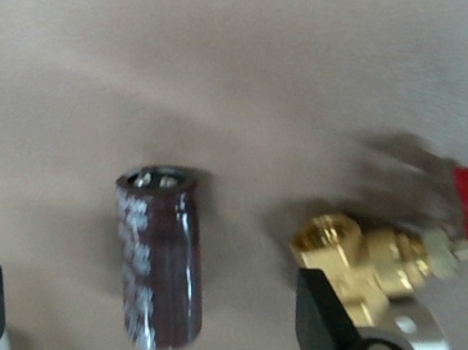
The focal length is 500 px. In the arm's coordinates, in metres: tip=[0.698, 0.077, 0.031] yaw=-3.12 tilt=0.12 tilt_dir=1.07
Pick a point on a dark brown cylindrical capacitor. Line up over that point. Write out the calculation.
Dark brown cylindrical capacitor: pixel (158, 219)
Going straight down, the gripper lands at: (153, 276)
Offset right in the picture: about 0.002 m
Offset up in the picture: about 0.021 m
Picture right, in the arm's axes = (cos(yaw), sin(yaw)) = (cos(-3.12), sin(-3.12)) = (-1.000, -0.022)
Picture up, in the arm's axes = (-sin(yaw), cos(yaw)) = (0.022, -1.000)
Move = offset right * picture right + offset up * picture up = 0.002 * (-1.000, -0.022) + 0.021 * (0.022, -1.000) = (-0.002, -0.021) m
New position = tip + move = (0.698, 0.077) + (-0.002, -0.021) = (0.696, 0.056) m
Distance to move = sqrt((-0.002)^2 + (-0.021)^2) = 0.021 m
Lined up to begin with (within 0.02 m)? 0.021 >= 0.02, so no
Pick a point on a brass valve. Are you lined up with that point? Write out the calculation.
Brass valve: pixel (377, 267)
Going straight down, the gripper lands at: (153, 276)
Offset right in the picture: about 0.077 m
Offset up in the picture: about 0.004 m
Picture right, in the arm's axes = (cos(yaw), sin(yaw)) = (cos(-3.12), sin(-3.12)) = (-1.000, -0.022)
Picture up, in the arm's axes = (-sin(yaw), cos(yaw)) = (0.022, -1.000)
Move = offset right * picture right + offset up * picture up = 0.077 * (-1.000, -0.022) + 0.004 * (0.022, -1.000) = (-0.077, -0.006) m
New position = tip + move = (0.698, 0.077) + (-0.077, -0.006) = (0.621, 0.071) m
Distance to move = sqrt((-0.077)^2 + (-0.006)^2) = 0.077 m
Lined up (within 0.02 m)? 0.077 >= 0.02, so no
